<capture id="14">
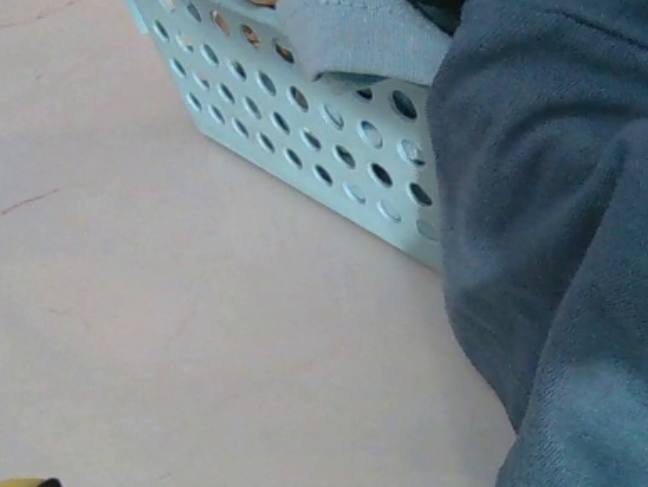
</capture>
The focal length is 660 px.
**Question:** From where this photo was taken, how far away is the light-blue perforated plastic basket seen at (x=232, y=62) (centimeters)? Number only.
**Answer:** 21.5

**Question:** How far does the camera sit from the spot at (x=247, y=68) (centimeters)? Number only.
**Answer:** 20.7

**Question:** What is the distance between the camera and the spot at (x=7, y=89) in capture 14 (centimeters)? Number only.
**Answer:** 34.8

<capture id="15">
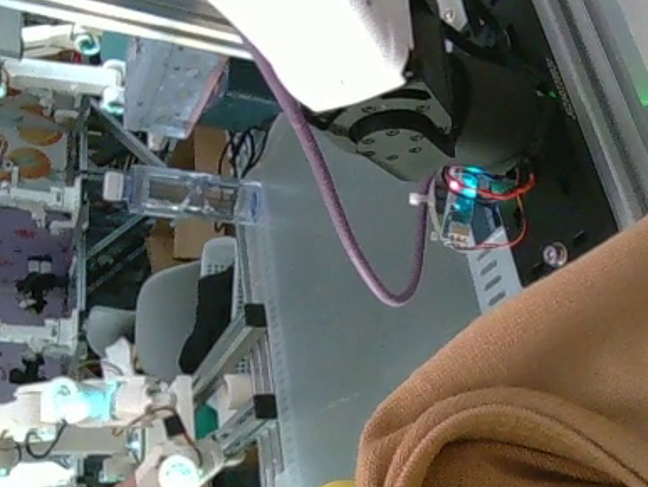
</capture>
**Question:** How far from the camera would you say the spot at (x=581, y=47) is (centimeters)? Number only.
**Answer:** 36.6

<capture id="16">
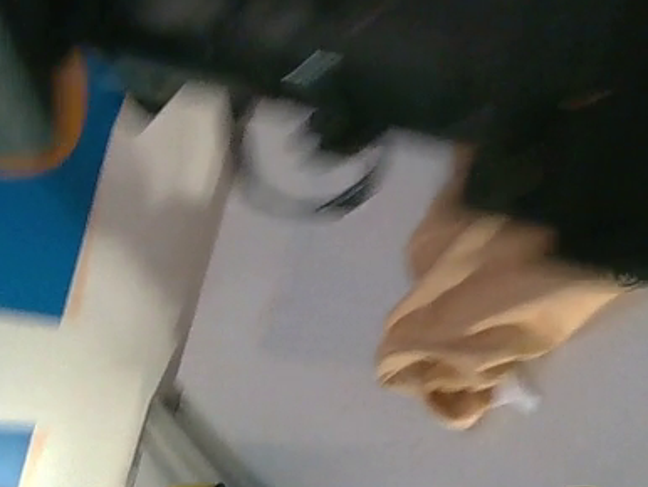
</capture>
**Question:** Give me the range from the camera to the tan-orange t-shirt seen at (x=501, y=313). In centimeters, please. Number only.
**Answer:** 35.7

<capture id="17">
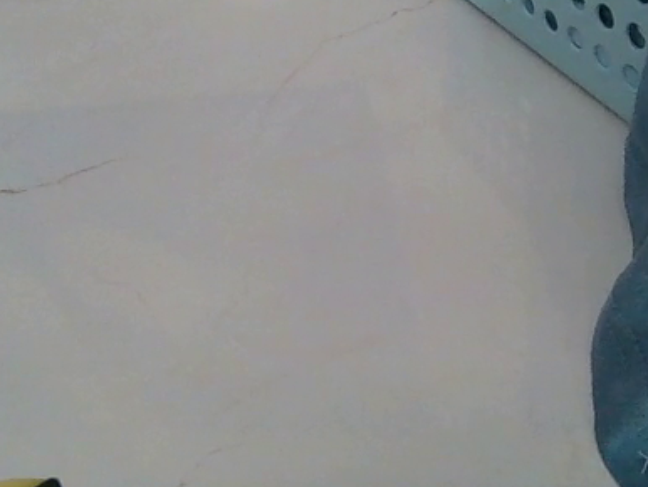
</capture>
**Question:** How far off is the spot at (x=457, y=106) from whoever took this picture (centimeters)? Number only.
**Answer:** 25.9

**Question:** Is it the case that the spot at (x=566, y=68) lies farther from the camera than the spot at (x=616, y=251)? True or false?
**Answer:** True

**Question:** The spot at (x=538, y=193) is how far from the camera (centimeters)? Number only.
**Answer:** 22.0

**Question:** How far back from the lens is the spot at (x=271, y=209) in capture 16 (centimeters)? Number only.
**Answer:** 67.4

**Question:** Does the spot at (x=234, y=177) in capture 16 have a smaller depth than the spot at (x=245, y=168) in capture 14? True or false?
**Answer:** False

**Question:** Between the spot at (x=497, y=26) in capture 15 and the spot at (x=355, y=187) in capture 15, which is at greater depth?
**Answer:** spot at (x=355, y=187) in capture 15

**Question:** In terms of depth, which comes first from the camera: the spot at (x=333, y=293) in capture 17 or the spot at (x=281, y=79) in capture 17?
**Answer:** spot at (x=333, y=293) in capture 17

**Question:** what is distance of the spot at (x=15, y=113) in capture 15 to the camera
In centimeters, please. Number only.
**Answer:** 355.2

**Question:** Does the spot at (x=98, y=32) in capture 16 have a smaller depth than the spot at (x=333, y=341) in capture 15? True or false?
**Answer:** True

